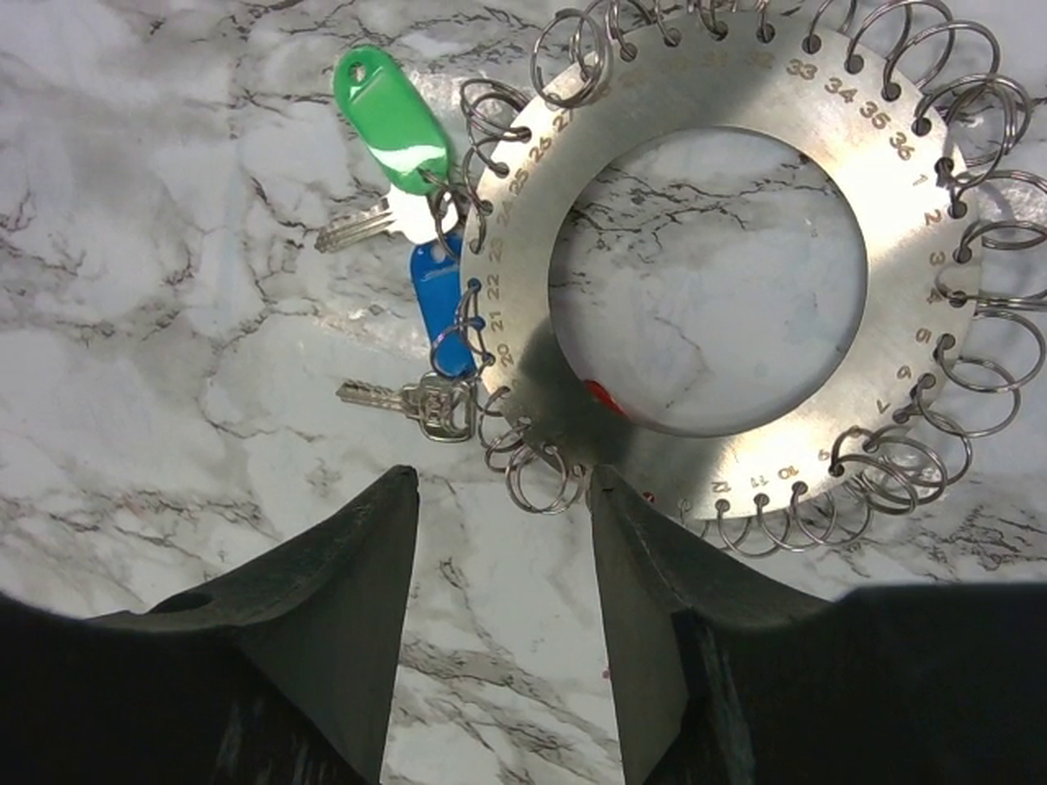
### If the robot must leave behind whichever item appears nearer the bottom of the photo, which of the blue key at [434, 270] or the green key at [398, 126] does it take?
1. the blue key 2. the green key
2

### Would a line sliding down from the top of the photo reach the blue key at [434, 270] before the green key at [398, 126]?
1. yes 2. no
2

